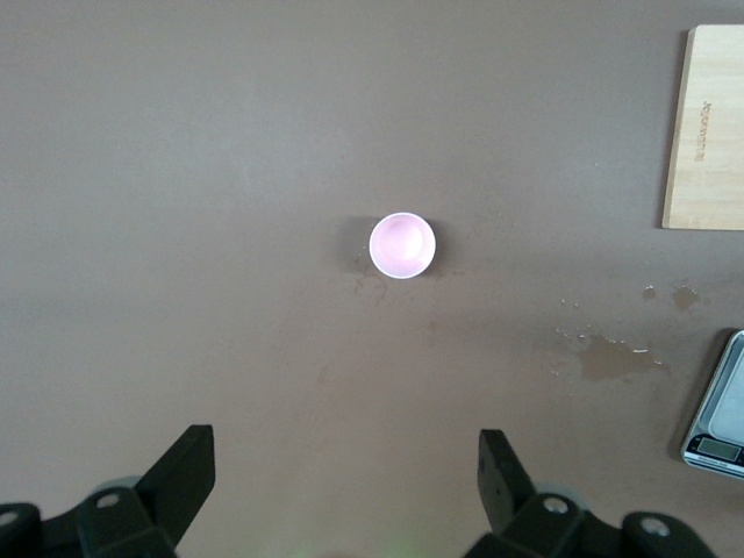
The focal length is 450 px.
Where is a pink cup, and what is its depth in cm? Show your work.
Position in the image: (401, 241)
Endpoints: (370, 245), (435, 245)
Span in the image = 435 − 370 = 65 px
True span ≈ 8.2 cm
Distance from the camera = focal length × true span / span in the image = 450 × 8.2 / 65 = 56.8 cm
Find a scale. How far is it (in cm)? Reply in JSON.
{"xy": [714, 442], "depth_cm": 61.0}
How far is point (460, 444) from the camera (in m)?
0.655
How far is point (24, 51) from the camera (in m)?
0.584
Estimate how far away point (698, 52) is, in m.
0.538
